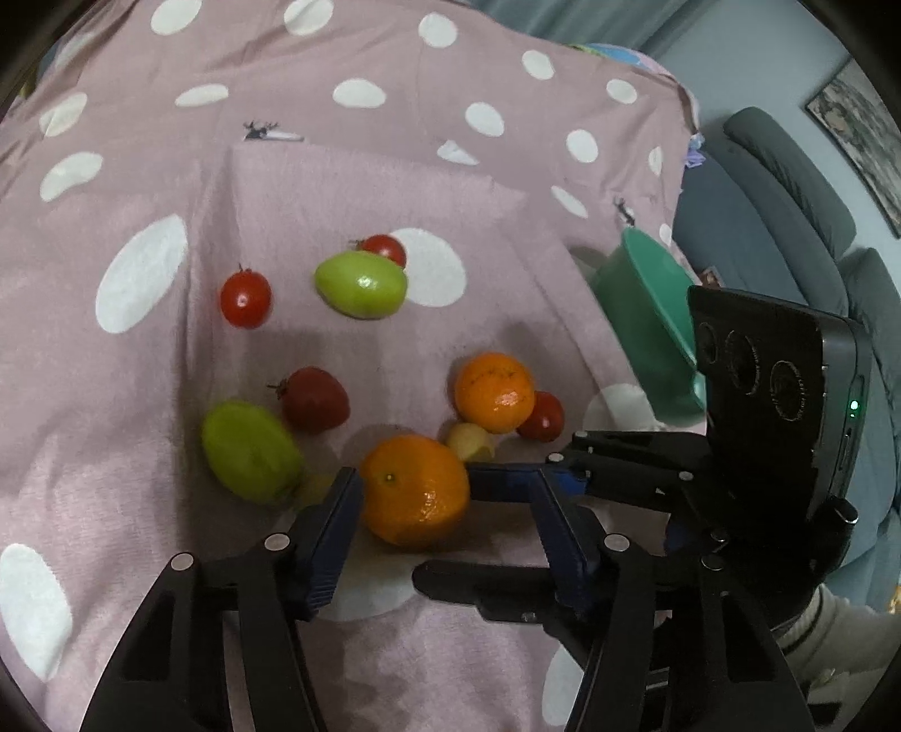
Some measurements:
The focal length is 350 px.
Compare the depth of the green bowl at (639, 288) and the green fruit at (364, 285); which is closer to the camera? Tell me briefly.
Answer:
the green fruit
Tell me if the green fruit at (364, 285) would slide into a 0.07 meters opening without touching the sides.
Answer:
Yep.
